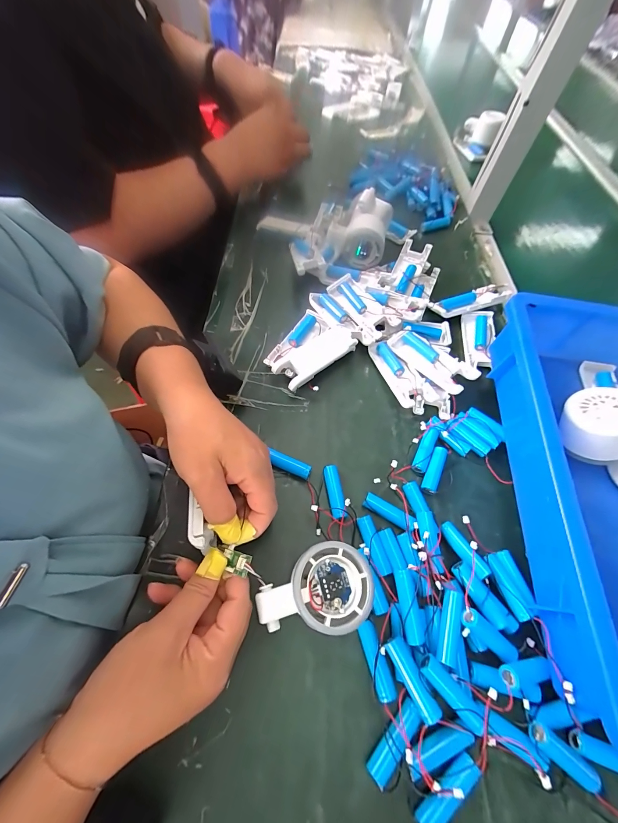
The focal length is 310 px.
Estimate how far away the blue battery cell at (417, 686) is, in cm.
22.6
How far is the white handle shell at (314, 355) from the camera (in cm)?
36.7
